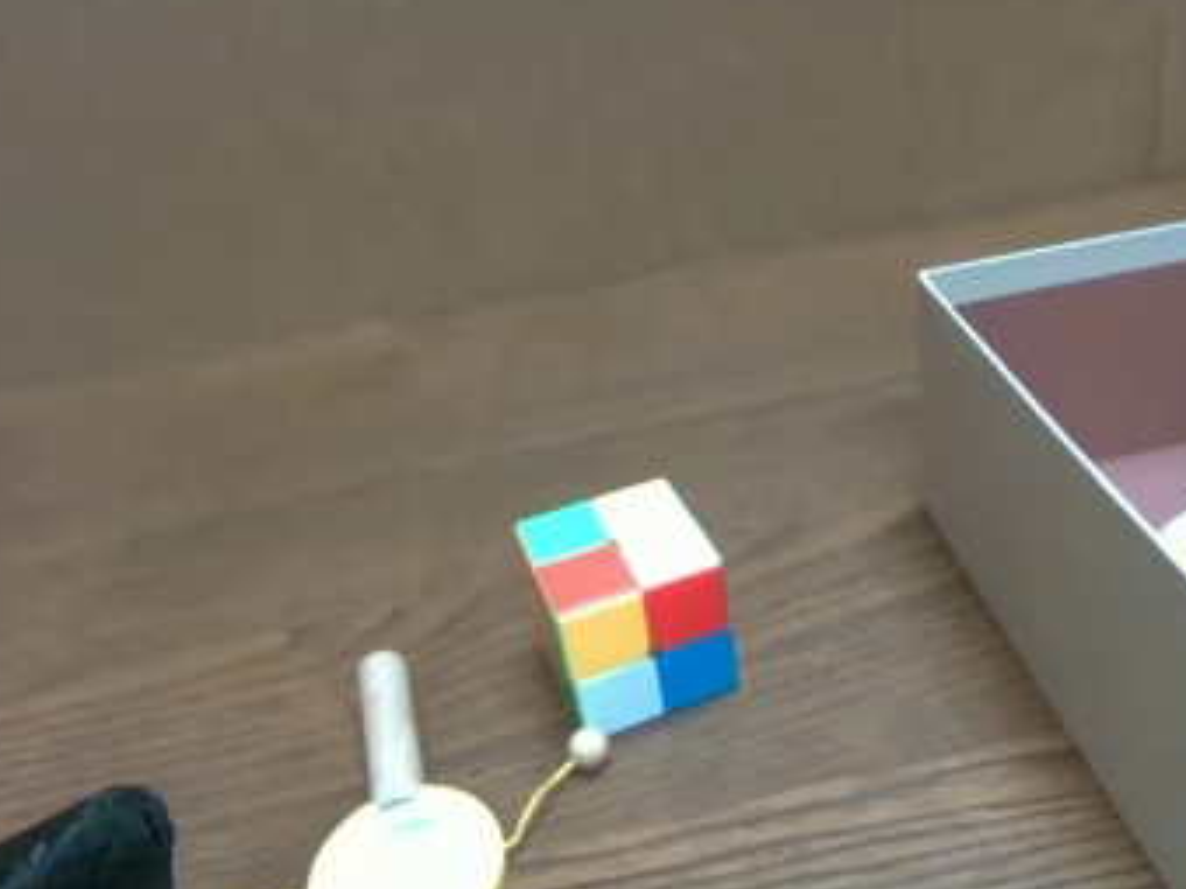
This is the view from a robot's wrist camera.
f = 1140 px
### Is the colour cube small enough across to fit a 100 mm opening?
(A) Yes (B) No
A

